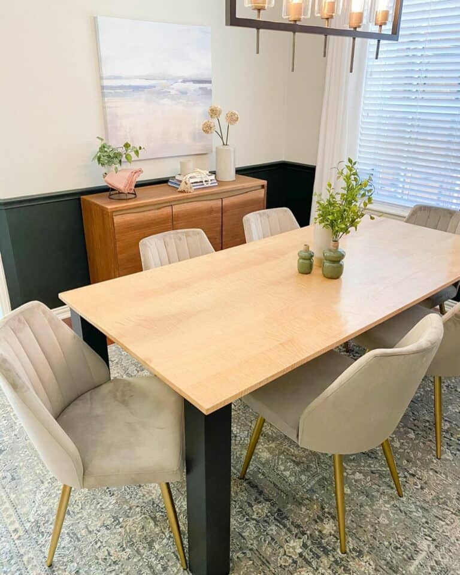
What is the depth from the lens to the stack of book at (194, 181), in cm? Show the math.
Opposite edges: (167, 184), (217, 180)
Physical size parallel to the image plane ≈ 36.1 cm
Apparent size = √((217 − 167)² + (184 − 180)²) = 50 px
Focal length ≈ 470 px
Distance from the camera = focal length × physical size ÷ apparent size = 470 × 36.1 ÷ 50 = 339.3 cm
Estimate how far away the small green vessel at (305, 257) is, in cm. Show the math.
Opposite edges: (306, 244), (304, 274)
Physical size parallel to the image plane ≈ 13.5 cm
Apparent size = √((306 − 304)² + (274 − 244)²) = 30 px
Distance from the camera = focal length × physical size ÷ apparent size = 470 × 13.5 ÷ 30 = 211.5 cm
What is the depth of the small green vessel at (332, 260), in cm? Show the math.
Opposite edges: (335, 241), (332, 279)
Physical size parallel to the image plane ≈ 16.9 cm
Apparent size = √((335 − 332)² + (279 − 241)²) = 38 px
Distance from the camera = focal length × physical size ÷ apparent size = 470 × 16.9 ÷ 38 = 209.0 cm
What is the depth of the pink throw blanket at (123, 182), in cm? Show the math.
Opposite edges: (103, 177), (139, 176)
Physical size parallel to the image plane ≈ 23.3 cm
Apparent size = √((139 − 103)² + (177 − 176)²) = 36 px
Distance from the camera = focal length × physical size ÷ apparent size = 470 × 23.3 ÷ 36 = 304.2 cm
